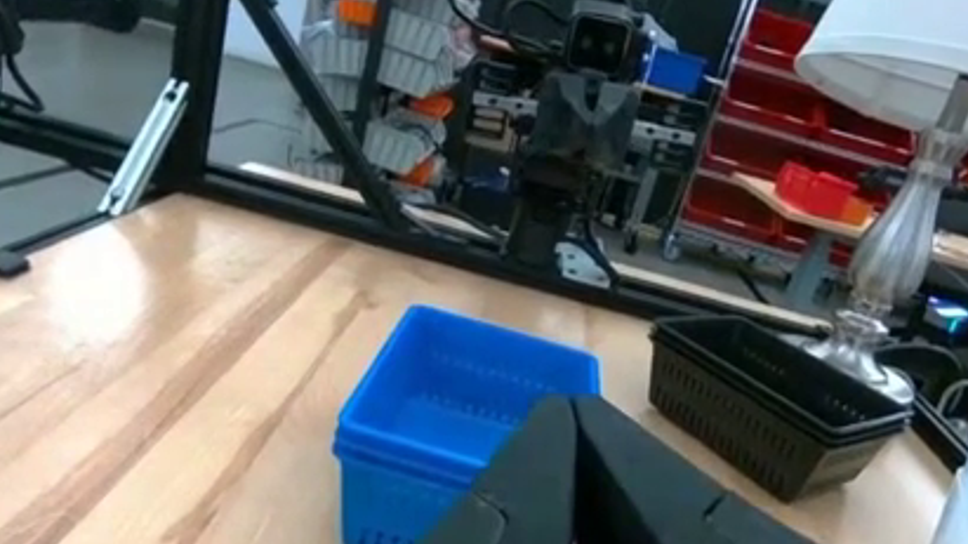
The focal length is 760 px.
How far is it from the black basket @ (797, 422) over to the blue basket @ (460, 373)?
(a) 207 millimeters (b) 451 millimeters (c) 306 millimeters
(a)
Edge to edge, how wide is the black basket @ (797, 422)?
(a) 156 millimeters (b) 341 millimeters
(a)
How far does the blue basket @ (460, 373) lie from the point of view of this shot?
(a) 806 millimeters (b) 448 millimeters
(b)
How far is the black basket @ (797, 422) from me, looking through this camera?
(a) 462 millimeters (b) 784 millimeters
(a)
